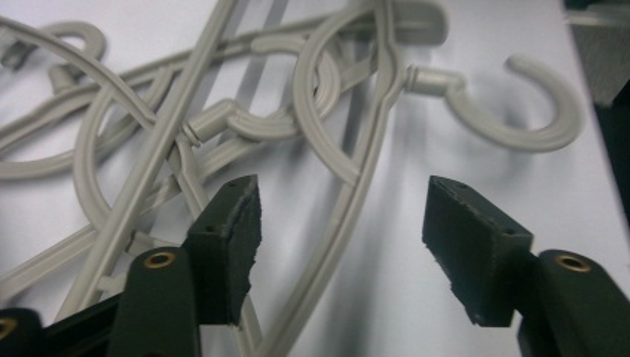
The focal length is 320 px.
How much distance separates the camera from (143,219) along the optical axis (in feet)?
0.547

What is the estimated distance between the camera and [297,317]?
132 millimetres

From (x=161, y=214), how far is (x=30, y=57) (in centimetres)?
17.0

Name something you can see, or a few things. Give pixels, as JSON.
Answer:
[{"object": "hanger", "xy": [349, 216]}]

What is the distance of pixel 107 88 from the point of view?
17.7 cm

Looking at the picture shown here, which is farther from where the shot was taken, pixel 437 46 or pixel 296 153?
pixel 437 46

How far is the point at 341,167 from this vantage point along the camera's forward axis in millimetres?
140

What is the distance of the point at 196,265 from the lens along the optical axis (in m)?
0.069

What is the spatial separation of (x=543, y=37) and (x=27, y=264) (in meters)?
0.317

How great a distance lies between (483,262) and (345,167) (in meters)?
0.075

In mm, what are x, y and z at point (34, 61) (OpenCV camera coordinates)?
(-196, -82, 224)

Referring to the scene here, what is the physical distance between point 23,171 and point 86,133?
4.6 cm

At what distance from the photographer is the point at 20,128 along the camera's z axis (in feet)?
0.608

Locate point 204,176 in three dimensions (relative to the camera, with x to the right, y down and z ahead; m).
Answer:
(-0.054, -0.001, 0.157)

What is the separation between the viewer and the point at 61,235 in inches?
6.49

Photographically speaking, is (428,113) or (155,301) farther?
(428,113)

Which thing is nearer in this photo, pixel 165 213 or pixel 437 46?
pixel 165 213

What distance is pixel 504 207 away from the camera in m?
0.161
